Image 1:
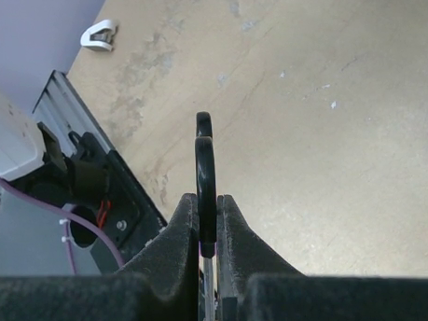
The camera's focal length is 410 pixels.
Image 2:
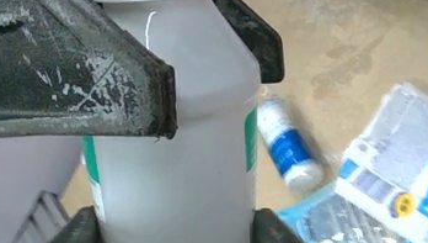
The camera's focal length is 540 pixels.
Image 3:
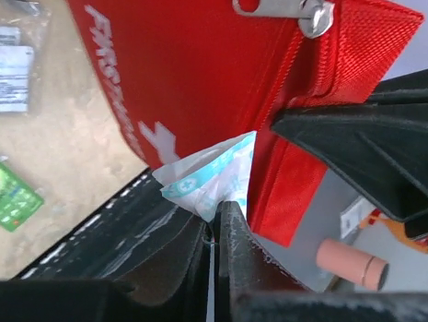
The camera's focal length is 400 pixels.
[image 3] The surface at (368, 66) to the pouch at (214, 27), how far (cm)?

5.0

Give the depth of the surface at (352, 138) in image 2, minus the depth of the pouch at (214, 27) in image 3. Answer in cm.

31.6

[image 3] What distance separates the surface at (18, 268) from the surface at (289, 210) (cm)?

25.7

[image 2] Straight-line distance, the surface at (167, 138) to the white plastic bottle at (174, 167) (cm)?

0.7

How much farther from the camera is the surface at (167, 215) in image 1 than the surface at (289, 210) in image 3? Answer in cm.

28.4

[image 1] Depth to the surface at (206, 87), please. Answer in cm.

50.2

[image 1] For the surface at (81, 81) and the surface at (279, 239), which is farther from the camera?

surface at (81, 81)

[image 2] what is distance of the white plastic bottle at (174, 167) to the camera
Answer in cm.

11.4

